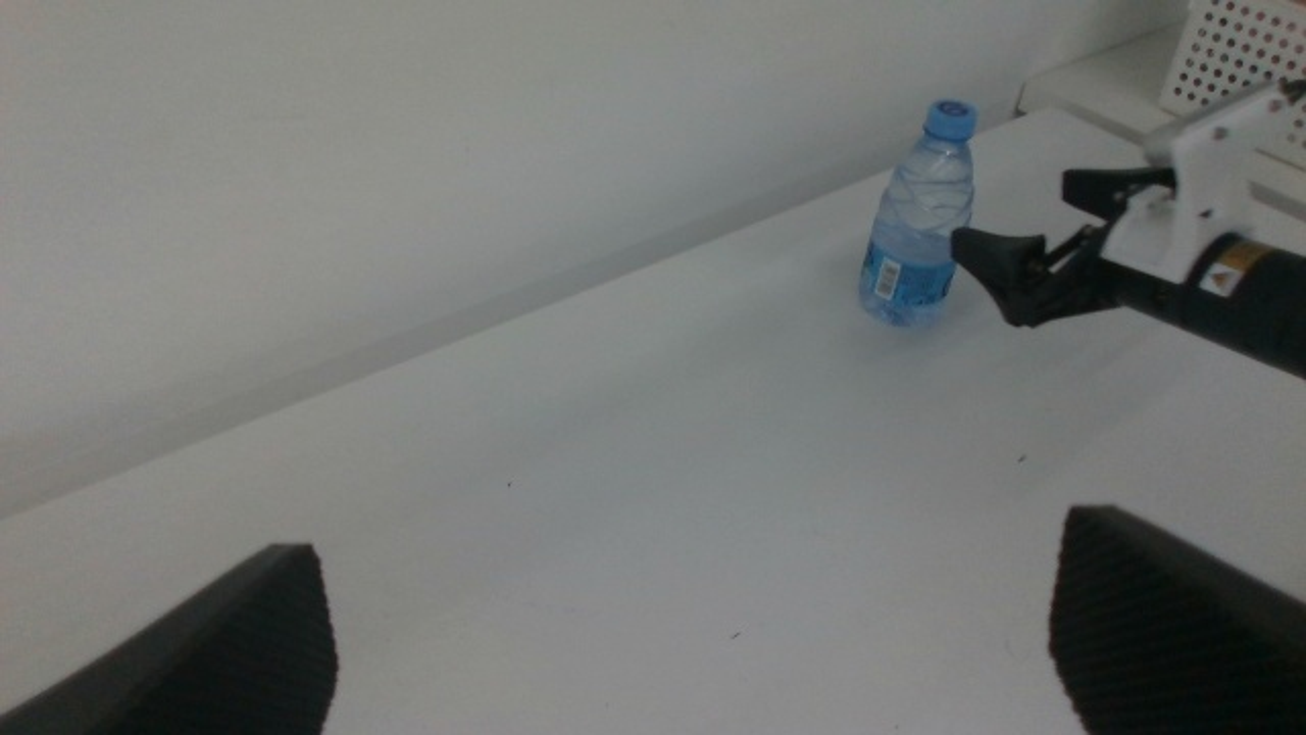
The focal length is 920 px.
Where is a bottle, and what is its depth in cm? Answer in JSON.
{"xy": [909, 266], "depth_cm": 65.8}
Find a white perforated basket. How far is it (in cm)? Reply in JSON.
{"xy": [1239, 50], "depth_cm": 88.6}
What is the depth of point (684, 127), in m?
0.739
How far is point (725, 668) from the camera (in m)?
0.486
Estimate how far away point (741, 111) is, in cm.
76.6
